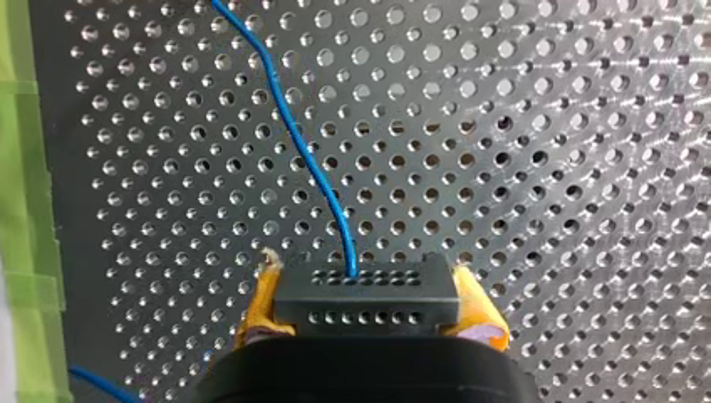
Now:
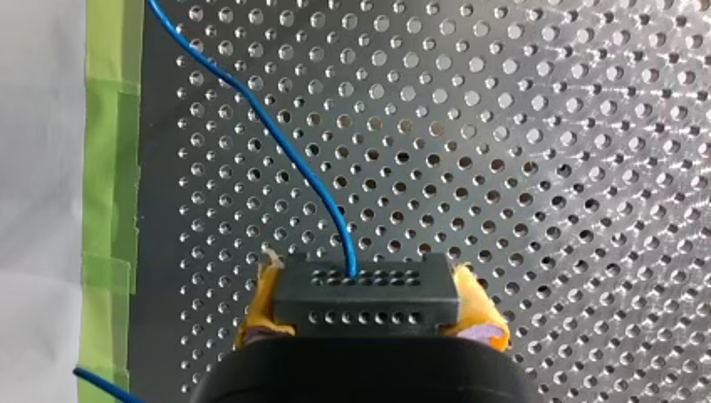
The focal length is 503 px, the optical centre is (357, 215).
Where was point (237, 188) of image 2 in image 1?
[155, 184]
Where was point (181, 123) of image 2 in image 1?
[86, 120]
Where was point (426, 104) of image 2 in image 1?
[345, 69]
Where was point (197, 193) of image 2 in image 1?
[113, 195]
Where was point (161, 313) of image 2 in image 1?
[96, 328]
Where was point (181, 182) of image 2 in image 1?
[95, 184]
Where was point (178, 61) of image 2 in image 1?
[73, 52]
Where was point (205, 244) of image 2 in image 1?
[130, 248]
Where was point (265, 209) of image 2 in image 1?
[189, 203]
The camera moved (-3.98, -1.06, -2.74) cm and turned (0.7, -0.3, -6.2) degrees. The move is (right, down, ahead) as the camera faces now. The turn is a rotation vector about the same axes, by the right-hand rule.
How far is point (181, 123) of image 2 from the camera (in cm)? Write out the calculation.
In image 1: (86, 120)
Lens distortion: small
Without the rotation = (86, 120) rotated by (-0.7, 0.3, 6.2) degrees = (102, 98)
Shift in x = 102 − 181 = -79 px
Pixels from centre = 102 − 357 = -255 px
Depth = (focal length × move right − pixels from centre × move ahead) ÷ shift = (503 × (-3.98) − (-255) × (-2.74)) ÷ (-79) = (-2001.94 − 698.7) ÷ (-79) = -2700.64 ÷ (-79) = 34.2 cm
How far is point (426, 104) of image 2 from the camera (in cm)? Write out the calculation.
In image 1: (345, 69)
Lens distortion: small
Without the rotation = (345, 69) rotated by (-0.7, 0.3, 6.2) degrees = (363, 75)
Shift in x = 363 − 426 = -63 px
Pixels from centre = 363 − 357 = 6 px
Depth = (focal length × move right − pixels from centre × move ahead) ÷ shift = (503 × (-3.98) − 6 × (-2.74)) ÷ (-63) = (-2001.94 − (-16.44)) ÷ (-63) = -1985.5 ÷ (-63) = 31.5 cm
